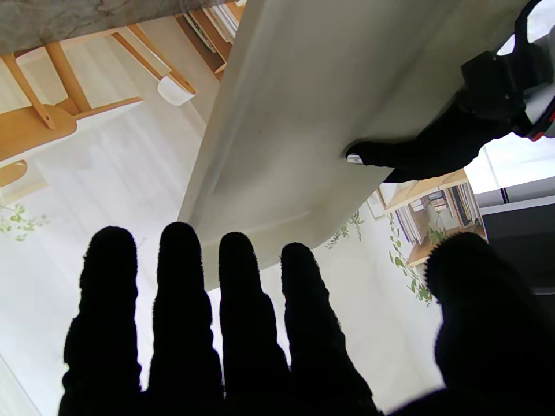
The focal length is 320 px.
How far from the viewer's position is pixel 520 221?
274.0 cm

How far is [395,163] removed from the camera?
0.975 ft

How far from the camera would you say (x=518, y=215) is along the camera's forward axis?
9.024 feet

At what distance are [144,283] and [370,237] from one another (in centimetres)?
41.7

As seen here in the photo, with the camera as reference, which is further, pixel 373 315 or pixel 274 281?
pixel 373 315

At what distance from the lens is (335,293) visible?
0.53m

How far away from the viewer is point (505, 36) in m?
0.24

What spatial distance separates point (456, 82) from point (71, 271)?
43.6 centimetres

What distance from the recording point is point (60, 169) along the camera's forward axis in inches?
14.79

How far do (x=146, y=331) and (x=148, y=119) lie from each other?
0.28m

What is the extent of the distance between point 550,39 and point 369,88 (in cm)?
12.0

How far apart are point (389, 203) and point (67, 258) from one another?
1.962 feet

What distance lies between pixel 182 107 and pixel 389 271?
1.613ft

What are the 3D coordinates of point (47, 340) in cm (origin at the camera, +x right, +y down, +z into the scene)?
(-24.8, 14.3, 32.9)

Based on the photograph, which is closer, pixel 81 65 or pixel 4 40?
pixel 4 40

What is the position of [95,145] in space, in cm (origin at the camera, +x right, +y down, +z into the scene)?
(-23.5, -8.1, 40.0)

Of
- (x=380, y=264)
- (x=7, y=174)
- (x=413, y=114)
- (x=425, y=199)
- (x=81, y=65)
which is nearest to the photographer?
(x=413, y=114)

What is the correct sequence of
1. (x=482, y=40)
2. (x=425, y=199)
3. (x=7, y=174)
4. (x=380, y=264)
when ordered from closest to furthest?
(x=482, y=40) → (x=7, y=174) → (x=380, y=264) → (x=425, y=199)

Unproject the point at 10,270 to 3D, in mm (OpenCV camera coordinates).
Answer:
(-291, 68, 331)

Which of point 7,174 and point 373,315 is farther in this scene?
point 373,315

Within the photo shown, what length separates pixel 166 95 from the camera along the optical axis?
463mm

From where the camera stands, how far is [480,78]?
0.21 metres

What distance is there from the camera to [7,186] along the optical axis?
348mm
